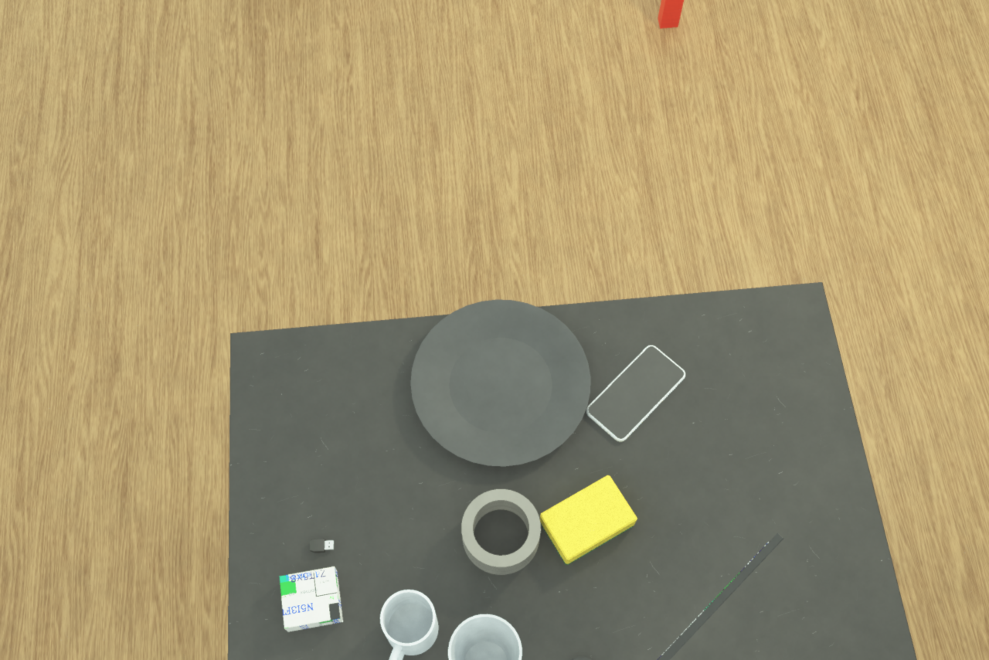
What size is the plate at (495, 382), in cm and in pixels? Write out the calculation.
True size ≈ 25.9 cm
Endpoints: (411, 382), (589, 382)
Apparent size = 589 − 411 = 178 px
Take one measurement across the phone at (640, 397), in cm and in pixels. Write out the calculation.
True size ≈ 7.2 cm
Endpoints: (618, 375), (653, 410)
Apparent size = √((653 − 618)² + (410 − 375)²) = 49 px
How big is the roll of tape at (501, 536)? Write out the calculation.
True size ≈ 11.3 cm
Endpoints: (501, 489), (501, 574)
Apparent size = 574 − 489 = 85 px
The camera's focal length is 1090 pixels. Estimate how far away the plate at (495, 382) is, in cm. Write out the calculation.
Depth = focal length × true size ÷ apparent size = 1090 × 25.9 ÷ 178 = 158.6 cm
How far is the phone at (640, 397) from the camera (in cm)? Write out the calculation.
Depth = focal length × true size ÷ apparent size = 1090 × 7.2 ÷ 49 = 160.2 cm
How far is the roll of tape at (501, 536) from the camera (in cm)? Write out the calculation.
Depth = focal length × true size ÷ apparent size = 1090 × 11.3 ÷ 85 = 144.9 cm
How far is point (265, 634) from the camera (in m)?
1.448
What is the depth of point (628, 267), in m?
2.552
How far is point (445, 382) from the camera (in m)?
1.594
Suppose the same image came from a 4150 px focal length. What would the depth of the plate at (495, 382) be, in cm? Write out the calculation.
Depth = focal length × true size ÷ apparent size = 4150 × 25.9 ÷ 178 = 603.8 cm
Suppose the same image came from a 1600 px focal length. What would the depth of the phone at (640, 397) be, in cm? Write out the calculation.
Depth = focal length × true size ÷ apparent size = 1600 × 7.2 ÷ 49 = 235.1 cm
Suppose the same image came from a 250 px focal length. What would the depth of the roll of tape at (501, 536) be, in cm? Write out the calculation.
Depth = focal length × true size ÷ apparent size = 250 × 11.3 ÷ 85 = 33.2 cm
